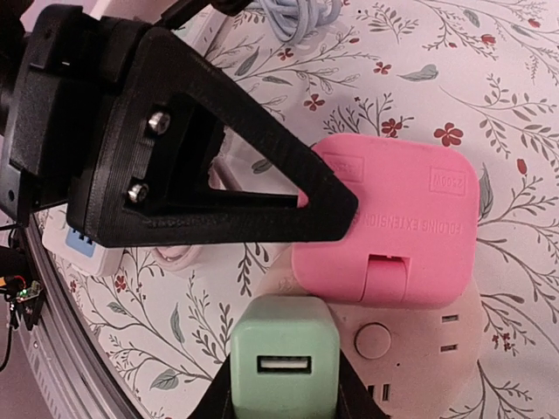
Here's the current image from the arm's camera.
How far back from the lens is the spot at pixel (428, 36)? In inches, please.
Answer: 6.9 inches
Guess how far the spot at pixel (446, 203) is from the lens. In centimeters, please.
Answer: 9.3 centimeters
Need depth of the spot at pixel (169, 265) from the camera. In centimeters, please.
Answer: 20.6 centimeters
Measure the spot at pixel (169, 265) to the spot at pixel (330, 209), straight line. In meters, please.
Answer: 0.157 meters
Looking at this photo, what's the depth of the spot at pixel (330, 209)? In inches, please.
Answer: 3.6 inches
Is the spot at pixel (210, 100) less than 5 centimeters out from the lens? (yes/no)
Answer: No
